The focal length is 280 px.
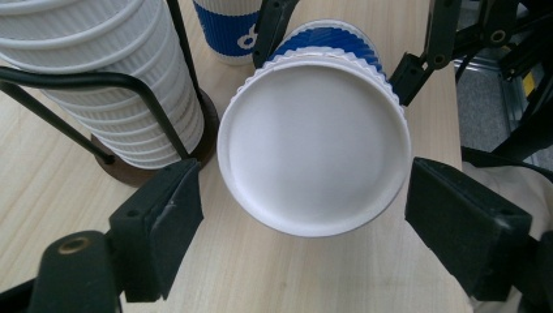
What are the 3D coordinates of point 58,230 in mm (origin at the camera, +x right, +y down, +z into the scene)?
(-166, 57, 213)

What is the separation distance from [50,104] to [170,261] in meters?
0.26

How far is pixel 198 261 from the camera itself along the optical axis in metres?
0.21

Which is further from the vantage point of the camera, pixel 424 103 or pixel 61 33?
pixel 424 103

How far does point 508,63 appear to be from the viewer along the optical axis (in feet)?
3.85

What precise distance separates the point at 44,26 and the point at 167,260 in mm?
94

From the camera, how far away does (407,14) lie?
35.3 cm

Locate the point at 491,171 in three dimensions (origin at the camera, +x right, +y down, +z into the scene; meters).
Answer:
(0.292, 0.021, 0.379)

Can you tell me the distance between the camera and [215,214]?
22.9 centimetres

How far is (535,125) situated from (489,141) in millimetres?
748

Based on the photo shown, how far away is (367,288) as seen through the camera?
0.710ft

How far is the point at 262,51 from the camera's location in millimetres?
159

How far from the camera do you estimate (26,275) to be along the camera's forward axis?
0.652ft

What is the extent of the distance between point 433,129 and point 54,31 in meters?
0.30

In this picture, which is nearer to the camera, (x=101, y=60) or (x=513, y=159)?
(x=101, y=60)

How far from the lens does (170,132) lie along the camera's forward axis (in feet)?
0.58
